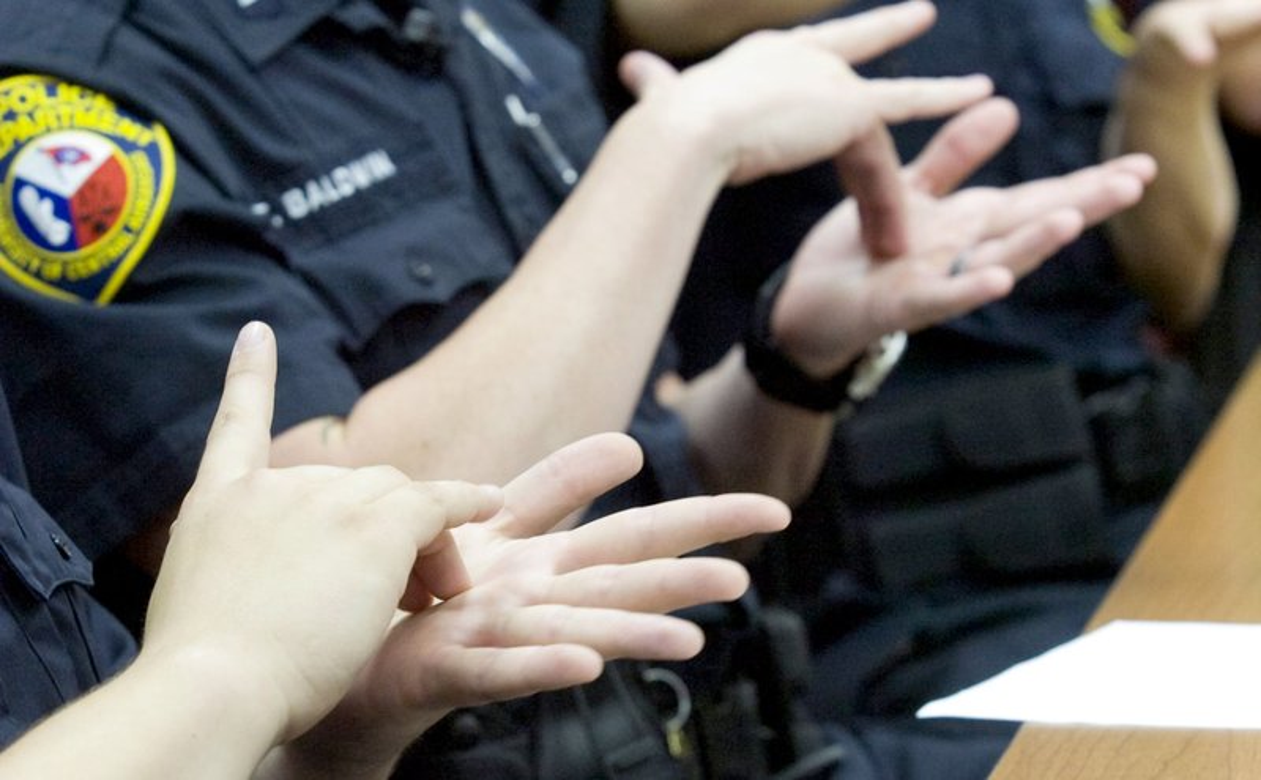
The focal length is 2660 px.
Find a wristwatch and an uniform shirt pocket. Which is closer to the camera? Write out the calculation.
Wristwatch: at (801, 382), depth ≈ 141.4 cm
Uniform shirt pocket: at (388, 232), depth ≈ 121.4 cm
Comparison: 121.4 < 141.4
Answer: uniform shirt pocket
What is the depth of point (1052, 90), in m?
1.737
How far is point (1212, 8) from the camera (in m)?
1.635
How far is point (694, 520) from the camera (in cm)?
91.8
